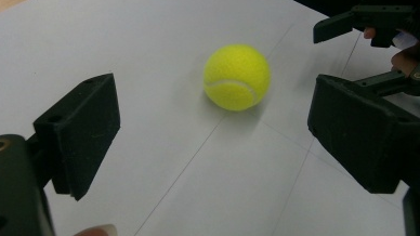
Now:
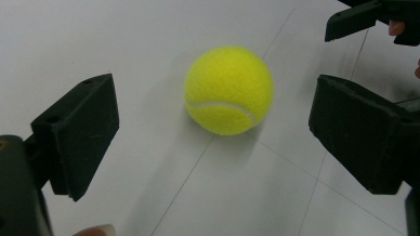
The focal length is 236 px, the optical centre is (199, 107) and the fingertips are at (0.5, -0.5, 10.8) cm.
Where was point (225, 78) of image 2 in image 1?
[233, 63]
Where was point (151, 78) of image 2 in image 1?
[176, 72]
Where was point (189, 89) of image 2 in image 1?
[207, 73]
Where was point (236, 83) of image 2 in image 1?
[241, 66]
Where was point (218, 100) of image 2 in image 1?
[228, 78]
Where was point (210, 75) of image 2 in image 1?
[222, 61]
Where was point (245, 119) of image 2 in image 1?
[248, 94]
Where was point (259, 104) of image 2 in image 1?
[258, 82]
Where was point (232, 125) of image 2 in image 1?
[238, 98]
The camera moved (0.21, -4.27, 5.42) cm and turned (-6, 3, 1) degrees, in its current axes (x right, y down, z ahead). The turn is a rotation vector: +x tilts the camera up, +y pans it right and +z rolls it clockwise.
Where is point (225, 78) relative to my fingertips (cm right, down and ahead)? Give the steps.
Match in image 1: (233, 63)
Lens distortion: small
Corrected for the turn = (233, 63) rotated by (6, -3, -1) degrees = (220, 37)
Shift in y = 37 - 78 = -41 px
Pixels from centre = 37 - 107 = -70 px
Depth = (focal length * move down - pixels from centre * move ahead) / shift = (236 * (-4.27) - (-70) * 5.42) / (-41) = (-1007.72 - (-379.4)) / (-41) = -628.32 / (-41) = 15.3 cm
Right of the camera = (x - centre x) * depth / focal length = (225 - 199) * 15.3 / 236 = 1.7 cm
Down from the camera = (y - centre y) * depth / focal length = (78 - 107) * 15.3 / 236 = -1.9 cm
Offset = (right, down, depth) - fingertips = (1.7, -1.9, 15.3) - (0.5, -0.5, 10.8) = (1.2, -1.4, 4.5) cm
Would the fingertips close on that exact spot? no
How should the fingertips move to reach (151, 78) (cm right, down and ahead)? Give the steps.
Match in image 1: (176, 72)
Lens distortion: small
Corrected for the turn = (176, 72) rotated by (6, -3, -1) degrees = (162, 46)
Shift in y = 46 - 78 = -32 px
Pixels from centre = 46 - 107 = -61 px
Depth = (focal length * move down - pixels from centre * move ahead) / shift = (236 * (-4.27) - (-61) * 5.42) / (-32) = (-1007.72 - (-330.62)) / (-32) = -677.1 / (-32) = 21.2 cm
Right of the camera = (x - centre x) * depth / focal length = (151 - 199) * 21.2 / 236 = -4.3 cm
Down from the camera = (y - centre y) * depth / focal length = (78 - 107) * 21.2 / 236 = -2.6 cm
Offset = (right, down, depth) - fingertips = (-4.3, -2.6, 21.2) - (0.5, -0.5, 10.8) = (-4.8, -2.1, 10.4) cm
Would the fingertips close on that exact spot? no
